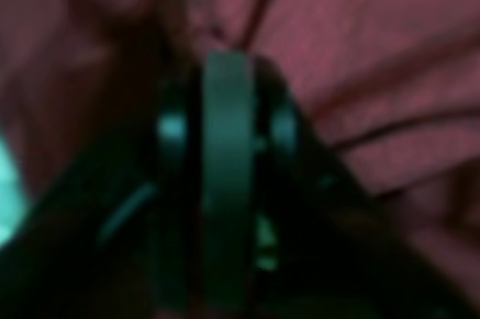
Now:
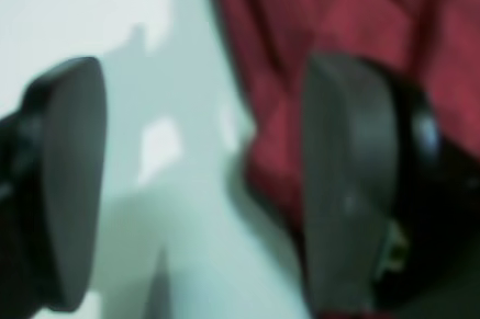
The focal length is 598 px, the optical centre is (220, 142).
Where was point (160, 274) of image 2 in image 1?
out of view
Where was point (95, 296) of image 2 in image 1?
out of view
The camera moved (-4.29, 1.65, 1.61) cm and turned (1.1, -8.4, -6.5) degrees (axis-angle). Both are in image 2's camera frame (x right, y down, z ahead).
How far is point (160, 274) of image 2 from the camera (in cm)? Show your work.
Match in image 1: out of view, so can't triangulate
Depth ~ 16.8 cm
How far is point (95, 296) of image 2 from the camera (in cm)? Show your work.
Match in image 1: out of view, so can't triangulate
Depth ~ 17.4 cm
